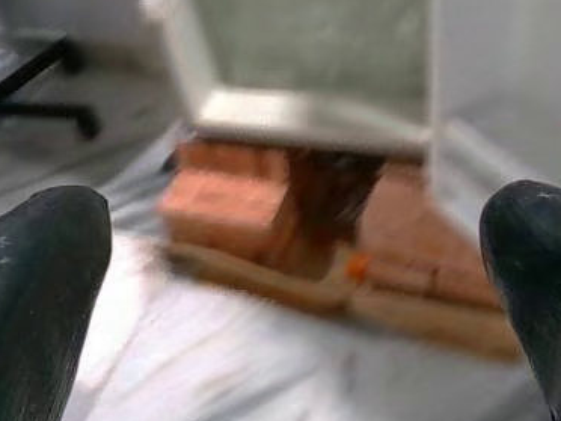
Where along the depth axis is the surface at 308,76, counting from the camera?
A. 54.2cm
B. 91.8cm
B.
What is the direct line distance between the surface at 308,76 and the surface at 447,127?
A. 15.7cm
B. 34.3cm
B.
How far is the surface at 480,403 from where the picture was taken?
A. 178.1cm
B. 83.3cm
B.
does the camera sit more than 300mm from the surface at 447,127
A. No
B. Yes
B.
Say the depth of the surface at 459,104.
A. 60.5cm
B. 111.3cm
A.
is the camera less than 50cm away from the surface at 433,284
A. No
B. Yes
A.
